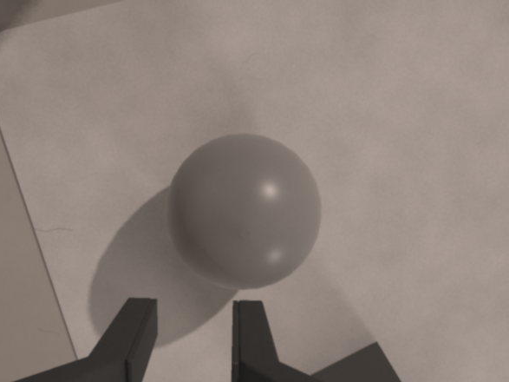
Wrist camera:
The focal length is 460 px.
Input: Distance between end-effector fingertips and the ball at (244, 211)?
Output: 3.5 cm
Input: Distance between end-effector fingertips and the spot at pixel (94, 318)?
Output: 10.1 cm
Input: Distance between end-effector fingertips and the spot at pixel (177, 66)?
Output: 10.5 cm
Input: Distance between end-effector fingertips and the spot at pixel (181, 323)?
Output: 8.9 cm
